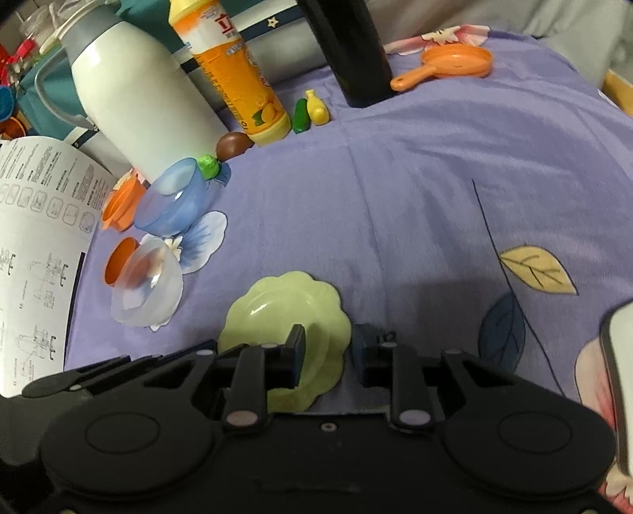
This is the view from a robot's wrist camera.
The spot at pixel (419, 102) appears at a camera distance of 0.260 m.
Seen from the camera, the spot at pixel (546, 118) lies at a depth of 0.191 m.
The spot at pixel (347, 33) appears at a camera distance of 0.227 m.
